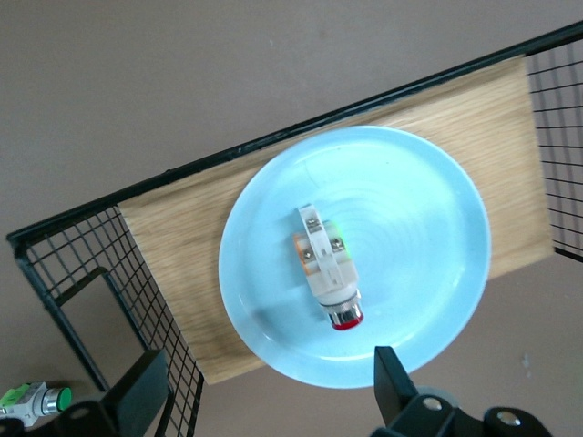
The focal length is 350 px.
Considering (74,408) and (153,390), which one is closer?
(74,408)

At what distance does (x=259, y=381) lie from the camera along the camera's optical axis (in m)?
0.452

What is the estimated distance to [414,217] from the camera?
252 millimetres

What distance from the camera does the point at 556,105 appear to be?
0.404 metres

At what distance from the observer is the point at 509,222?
0.864 ft

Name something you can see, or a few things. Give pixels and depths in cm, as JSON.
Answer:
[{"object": "round light-blue plate", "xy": [428, 228], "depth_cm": 25.4}, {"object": "small white red-capped button", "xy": [326, 269], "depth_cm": 21.5}]

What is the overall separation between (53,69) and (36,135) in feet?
0.221

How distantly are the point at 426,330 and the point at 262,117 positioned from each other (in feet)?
0.851

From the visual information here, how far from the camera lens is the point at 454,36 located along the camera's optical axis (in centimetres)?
37.6

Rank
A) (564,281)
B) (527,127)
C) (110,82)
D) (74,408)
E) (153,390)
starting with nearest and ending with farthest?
(74,408) → (153,390) → (527,127) → (110,82) → (564,281)

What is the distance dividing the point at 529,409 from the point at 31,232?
25.01 inches

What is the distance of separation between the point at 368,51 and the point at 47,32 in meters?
0.316

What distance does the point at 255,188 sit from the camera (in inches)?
8.84

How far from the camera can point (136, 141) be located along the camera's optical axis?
36.8 cm

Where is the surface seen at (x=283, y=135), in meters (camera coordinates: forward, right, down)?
(0.221, -0.007, -0.055)

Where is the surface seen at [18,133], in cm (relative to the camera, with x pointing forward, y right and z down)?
(35.4, -27.9, -9.0)

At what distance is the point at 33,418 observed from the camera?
39.2 cm
